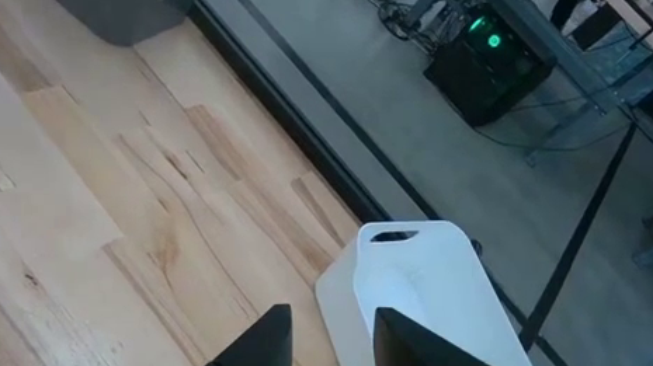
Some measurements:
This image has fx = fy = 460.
- How far left/right must the TCP travel to sit in line with the white plastic bin near 420,276?
A. right: 11.7cm B. left: 11.7cm
- A
- Would the gripper still be short of the white plastic bin near 420,276 after advancing 20cm in the direction it points?
A. Yes B. No
- A
